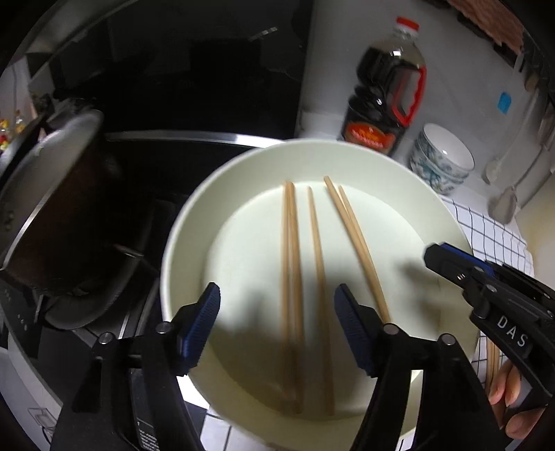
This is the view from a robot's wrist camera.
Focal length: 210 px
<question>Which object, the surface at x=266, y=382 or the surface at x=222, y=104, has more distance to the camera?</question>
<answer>The surface at x=222, y=104.</answer>
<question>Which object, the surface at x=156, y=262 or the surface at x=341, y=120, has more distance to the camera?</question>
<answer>The surface at x=341, y=120.</answer>
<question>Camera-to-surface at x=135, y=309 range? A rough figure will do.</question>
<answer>Around 7 inches.</answer>
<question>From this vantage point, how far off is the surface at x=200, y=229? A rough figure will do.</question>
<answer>Around 7 inches.</answer>
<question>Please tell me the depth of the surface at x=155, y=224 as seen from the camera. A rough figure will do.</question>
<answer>Around 8 inches.</answer>
